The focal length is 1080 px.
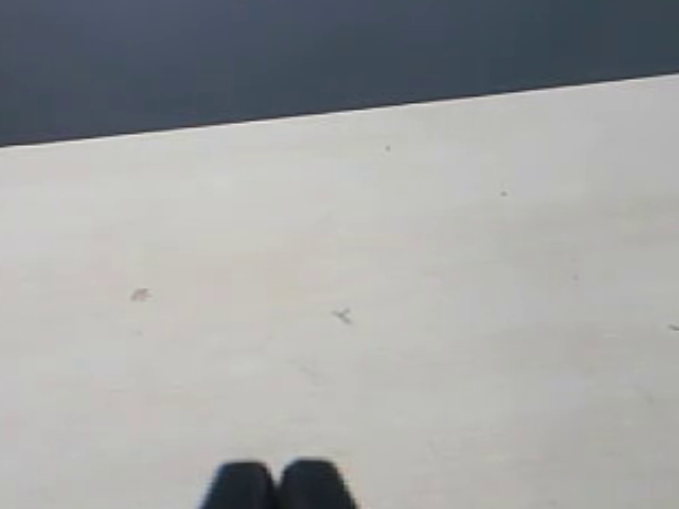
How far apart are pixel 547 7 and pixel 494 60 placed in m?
0.066

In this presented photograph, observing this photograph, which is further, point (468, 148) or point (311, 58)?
point (311, 58)

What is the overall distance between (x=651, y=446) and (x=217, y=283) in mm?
218

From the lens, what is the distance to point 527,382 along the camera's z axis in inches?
18.14

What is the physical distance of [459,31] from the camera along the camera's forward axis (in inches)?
40.00

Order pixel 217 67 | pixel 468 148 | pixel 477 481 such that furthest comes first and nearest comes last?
pixel 217 67 → pixel 468 148 → pixel 477 481

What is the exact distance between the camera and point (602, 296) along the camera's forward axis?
515mm

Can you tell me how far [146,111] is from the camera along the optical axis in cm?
101.6

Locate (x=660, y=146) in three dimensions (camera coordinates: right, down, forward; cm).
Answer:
(18.5, -6.2, 64.5)

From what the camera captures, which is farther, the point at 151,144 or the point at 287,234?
the point at 151,144

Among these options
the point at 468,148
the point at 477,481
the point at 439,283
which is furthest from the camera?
the point at 468,148

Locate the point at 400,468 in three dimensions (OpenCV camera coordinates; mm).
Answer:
(23, 82, 416)

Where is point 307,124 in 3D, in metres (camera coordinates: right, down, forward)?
(-0.021, -0.083, 0.692)

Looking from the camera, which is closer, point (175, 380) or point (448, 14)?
point (175, 380)

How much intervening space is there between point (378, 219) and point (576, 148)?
0.140m

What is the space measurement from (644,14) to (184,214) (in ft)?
1.961

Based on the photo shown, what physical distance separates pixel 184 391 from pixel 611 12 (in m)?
0.702

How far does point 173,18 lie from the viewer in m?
0.976

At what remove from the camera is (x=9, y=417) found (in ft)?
1.477

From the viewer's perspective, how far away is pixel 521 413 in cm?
44.3

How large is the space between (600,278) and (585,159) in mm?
128

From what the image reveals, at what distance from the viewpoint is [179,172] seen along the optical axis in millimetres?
639

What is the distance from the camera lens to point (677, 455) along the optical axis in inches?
16.50
